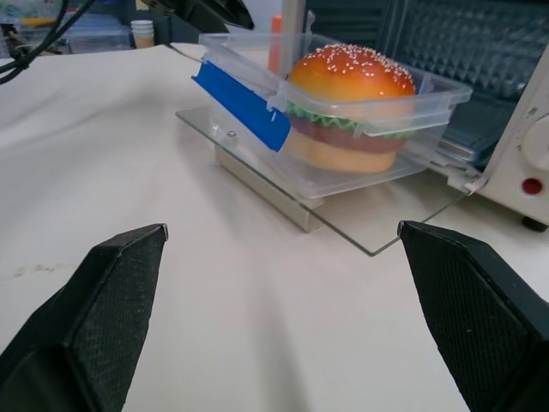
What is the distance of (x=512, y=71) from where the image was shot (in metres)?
0.376

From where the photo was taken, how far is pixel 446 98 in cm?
22.7

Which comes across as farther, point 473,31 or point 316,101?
point 473,31

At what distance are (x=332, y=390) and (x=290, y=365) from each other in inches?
0.88

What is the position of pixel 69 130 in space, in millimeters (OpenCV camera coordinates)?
(-221, -84, 371)

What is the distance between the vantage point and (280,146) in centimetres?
21.5

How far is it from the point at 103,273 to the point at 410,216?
0.239 meters

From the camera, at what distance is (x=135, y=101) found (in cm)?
44.6

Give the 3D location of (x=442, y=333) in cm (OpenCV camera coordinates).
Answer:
(4.1, 3.0, 7.9)

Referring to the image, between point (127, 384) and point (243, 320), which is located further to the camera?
point (243, 320)

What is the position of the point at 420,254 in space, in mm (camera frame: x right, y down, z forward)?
(41, 13, 91)

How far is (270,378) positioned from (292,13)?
35.4cm

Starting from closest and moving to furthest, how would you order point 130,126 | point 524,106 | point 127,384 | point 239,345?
point 127,384, point 239,345, point 524,106, point 130,126

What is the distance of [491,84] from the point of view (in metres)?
0.396

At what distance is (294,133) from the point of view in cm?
22.3

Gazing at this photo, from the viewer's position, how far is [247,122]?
238mm

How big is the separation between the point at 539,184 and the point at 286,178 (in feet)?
0.599

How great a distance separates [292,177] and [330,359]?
0.127m

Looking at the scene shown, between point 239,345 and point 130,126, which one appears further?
point 130,126

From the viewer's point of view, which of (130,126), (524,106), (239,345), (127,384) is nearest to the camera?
(127,384)

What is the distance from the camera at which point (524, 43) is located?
1.181ft

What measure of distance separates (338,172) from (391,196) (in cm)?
7.2

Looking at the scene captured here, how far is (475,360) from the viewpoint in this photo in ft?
0.221
